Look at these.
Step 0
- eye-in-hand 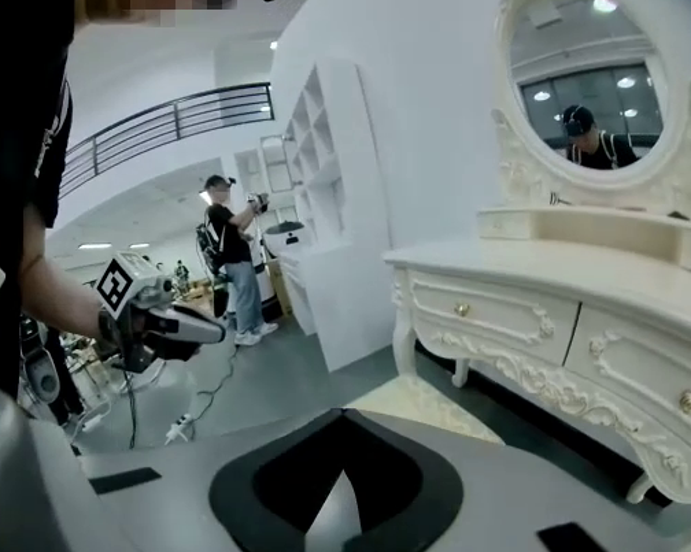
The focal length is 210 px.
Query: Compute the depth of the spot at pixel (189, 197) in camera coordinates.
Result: Roughly 11.0 ft.
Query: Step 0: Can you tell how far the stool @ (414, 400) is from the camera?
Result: Roughly 1.5 ft.
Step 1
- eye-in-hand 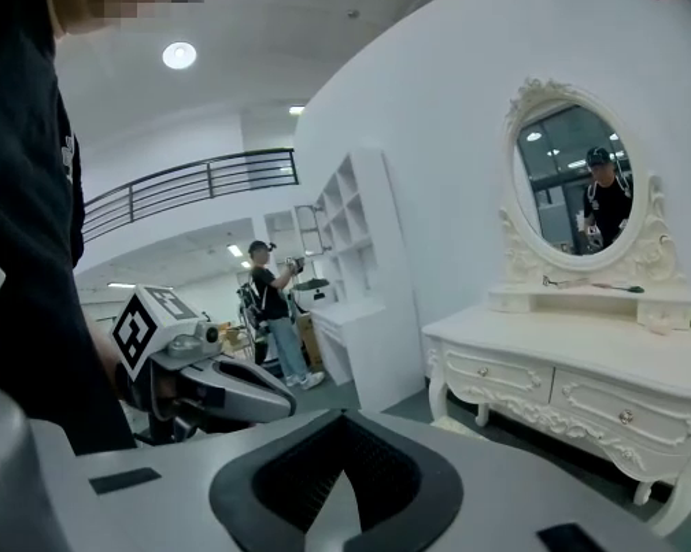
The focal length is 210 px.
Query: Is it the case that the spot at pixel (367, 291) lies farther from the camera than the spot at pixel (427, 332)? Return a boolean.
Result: True
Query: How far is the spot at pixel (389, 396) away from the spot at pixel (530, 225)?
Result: Roughly 4.5 ft.
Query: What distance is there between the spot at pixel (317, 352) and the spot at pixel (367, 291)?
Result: Roughly 3.4 ft.
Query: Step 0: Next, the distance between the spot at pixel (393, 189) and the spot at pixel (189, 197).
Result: Roughly 13.2 ft.
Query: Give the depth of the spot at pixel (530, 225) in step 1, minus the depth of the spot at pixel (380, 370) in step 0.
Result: -1.7 ft.
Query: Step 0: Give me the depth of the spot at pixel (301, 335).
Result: Roughly 6.1 ft.
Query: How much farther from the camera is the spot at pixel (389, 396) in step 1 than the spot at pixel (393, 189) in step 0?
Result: 0.8 ft.
